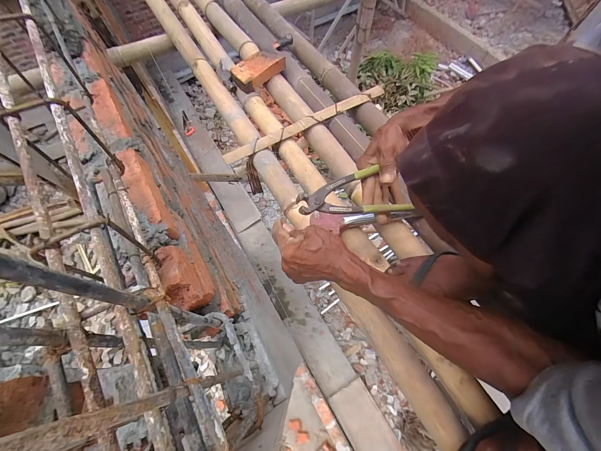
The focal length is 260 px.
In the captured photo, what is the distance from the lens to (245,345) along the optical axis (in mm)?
472

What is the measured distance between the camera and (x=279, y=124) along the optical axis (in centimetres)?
73.7

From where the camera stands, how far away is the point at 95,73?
0.47 metres

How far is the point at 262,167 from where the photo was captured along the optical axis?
66.2 centimetres

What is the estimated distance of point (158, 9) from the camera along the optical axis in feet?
3.47

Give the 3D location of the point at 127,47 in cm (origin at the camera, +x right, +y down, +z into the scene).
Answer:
(-65.1, -67.1, 98.1)

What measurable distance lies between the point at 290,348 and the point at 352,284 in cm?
229.1

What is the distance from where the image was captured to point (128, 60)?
3.403 feet

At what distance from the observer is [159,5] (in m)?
1.05

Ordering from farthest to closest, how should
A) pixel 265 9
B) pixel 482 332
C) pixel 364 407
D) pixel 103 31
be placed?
pixel 364 407 → pixel 103 31 → pixel 265 9 → pixel 482 332

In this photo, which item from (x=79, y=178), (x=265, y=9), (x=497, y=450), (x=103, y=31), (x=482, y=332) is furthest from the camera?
(x=103, y=31)

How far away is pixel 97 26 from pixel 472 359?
220.6 cm

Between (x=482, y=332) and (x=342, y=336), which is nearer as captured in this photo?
(x=482, y=332)

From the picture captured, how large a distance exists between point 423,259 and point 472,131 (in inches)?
16.29

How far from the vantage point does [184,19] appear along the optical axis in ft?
3.48

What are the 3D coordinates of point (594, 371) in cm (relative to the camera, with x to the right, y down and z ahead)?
(24.6, 12.3, 21.8)

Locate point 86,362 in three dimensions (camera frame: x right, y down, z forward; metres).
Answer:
(-0.137, 0.088, 0.167)

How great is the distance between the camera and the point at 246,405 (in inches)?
17.70

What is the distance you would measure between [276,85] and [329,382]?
7.820 ft

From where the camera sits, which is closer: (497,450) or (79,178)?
(79,178)

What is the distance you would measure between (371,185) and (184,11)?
113.6 cm

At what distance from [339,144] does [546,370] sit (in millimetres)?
584

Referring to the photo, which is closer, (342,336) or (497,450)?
(497,450)
